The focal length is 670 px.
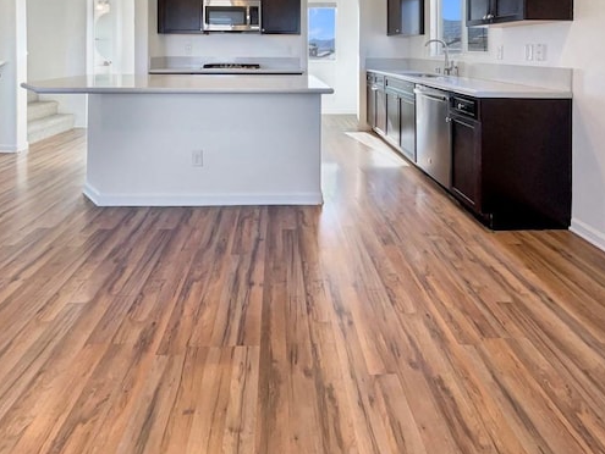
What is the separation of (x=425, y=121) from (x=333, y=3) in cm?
665

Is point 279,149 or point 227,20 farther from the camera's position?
point 227,20

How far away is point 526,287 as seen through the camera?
3160 millimetres

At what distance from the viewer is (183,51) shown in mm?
8306

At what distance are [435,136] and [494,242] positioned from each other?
65.1 inches

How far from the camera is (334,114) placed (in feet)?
38.9

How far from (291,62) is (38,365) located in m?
6.76

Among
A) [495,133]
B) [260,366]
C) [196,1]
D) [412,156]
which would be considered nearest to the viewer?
[260,366]

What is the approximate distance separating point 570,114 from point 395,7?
4798 millimetres

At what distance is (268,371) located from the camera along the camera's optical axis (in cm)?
225

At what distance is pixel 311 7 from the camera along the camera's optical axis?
38.1 ft

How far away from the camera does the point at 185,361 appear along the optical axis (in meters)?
2.32

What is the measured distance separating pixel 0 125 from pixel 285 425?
6.28m

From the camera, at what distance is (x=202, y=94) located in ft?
15.7

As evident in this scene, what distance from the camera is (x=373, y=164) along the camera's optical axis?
6782 mm

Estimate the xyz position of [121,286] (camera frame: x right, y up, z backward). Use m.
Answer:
(-0.85, -0.28, -3.12)

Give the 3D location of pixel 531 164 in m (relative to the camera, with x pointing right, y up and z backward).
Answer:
(1.43, 0.40, -4.21)

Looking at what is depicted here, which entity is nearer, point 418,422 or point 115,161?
point 418,422

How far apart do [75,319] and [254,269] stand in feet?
3.32

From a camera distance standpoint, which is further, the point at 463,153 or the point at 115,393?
the point at 463,153

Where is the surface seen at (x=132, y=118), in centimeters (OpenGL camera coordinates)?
(-123, 78, -479)

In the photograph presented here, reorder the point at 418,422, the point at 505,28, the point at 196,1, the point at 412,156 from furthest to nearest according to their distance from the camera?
the point at 196,1
the point at 412,156
the point at 505,28
the point at 418,422

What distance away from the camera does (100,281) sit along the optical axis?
318 cm
